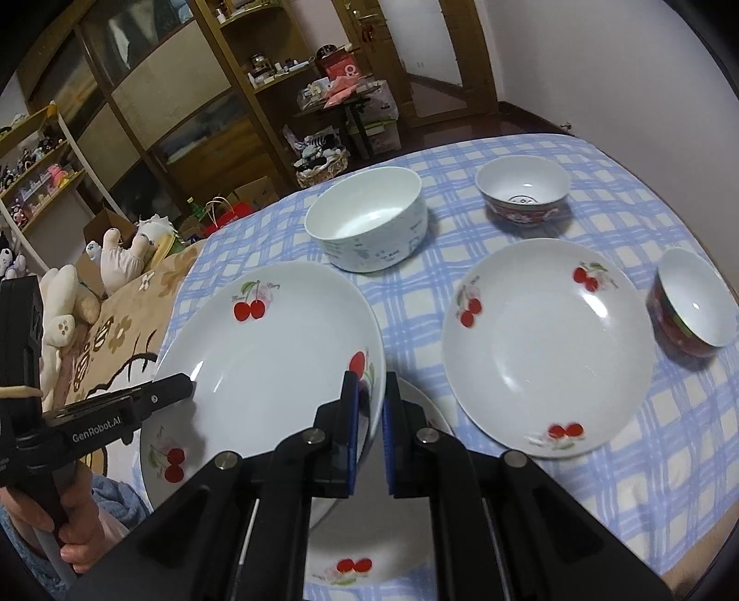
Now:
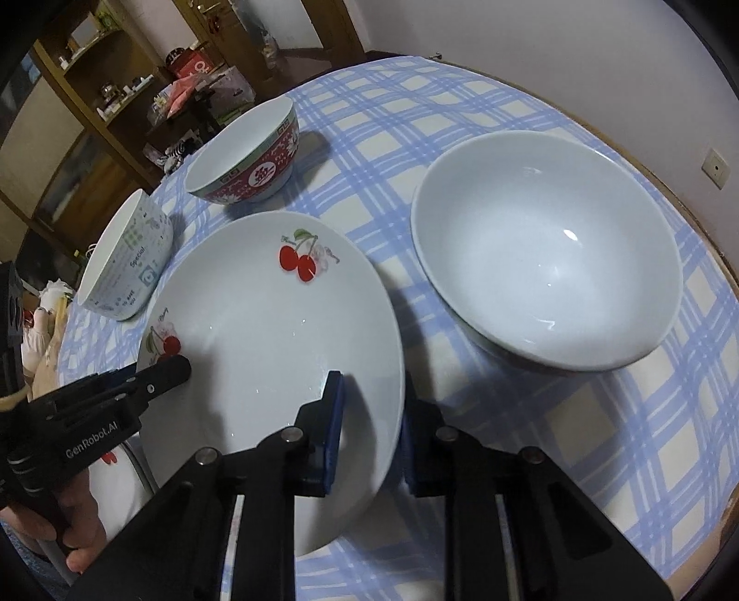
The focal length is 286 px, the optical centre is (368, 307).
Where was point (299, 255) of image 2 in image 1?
[589, 277]
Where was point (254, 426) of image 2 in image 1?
[556, 372]
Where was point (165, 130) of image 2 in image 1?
[312, 118]
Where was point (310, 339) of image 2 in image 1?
[592, 325]
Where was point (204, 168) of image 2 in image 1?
[483, 183]
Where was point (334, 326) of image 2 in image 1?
[609, 320]
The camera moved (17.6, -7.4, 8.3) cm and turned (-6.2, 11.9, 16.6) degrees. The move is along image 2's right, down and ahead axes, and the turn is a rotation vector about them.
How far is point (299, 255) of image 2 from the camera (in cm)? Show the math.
Match in image 1: (589, 277)
Lens distortion: too large to triangulate
Depth by eye ≈ 15.0 cm
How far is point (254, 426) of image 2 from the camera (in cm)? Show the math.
Match in image 1: (556, 372)
Lens distortion: too large to triangulate
Depth by eye ≈ 13.5 cm
